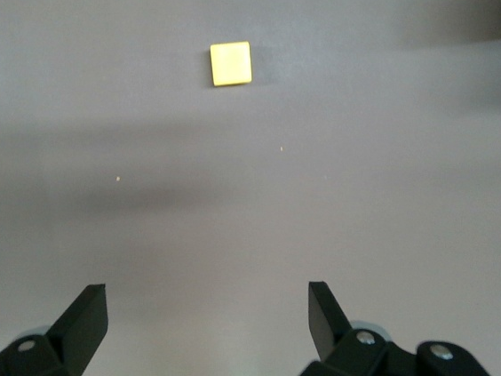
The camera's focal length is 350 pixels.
1. Operator question: how far should I jog the arm left/right and up/down to center on the block located at (x=231, y=64)? Answer in cm.
1.5 right; 15.7 up
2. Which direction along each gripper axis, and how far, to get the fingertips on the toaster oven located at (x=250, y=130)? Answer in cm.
toaster oven not visible
